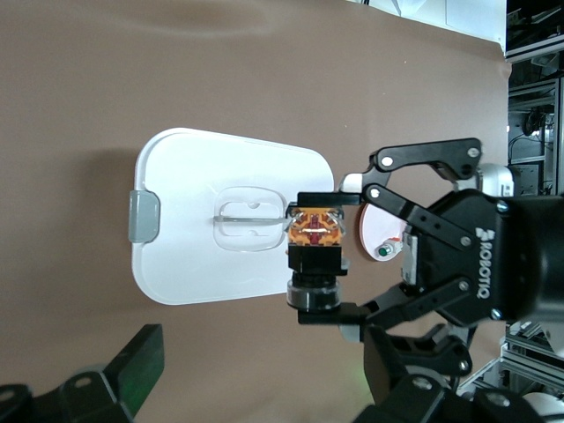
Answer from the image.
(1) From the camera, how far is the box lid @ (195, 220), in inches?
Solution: 18.3 in or so.
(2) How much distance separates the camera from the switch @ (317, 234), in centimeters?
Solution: The switch @ (317, 234) sits about 20.9 cm away.
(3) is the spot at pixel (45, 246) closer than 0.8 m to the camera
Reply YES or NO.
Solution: YES
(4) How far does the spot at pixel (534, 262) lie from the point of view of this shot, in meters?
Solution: 0.186 m, roughly.
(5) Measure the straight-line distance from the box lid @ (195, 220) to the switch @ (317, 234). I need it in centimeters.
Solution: The distance is about 29.2 cm.
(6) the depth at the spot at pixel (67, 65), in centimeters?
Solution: It's about 49.7 cm away.
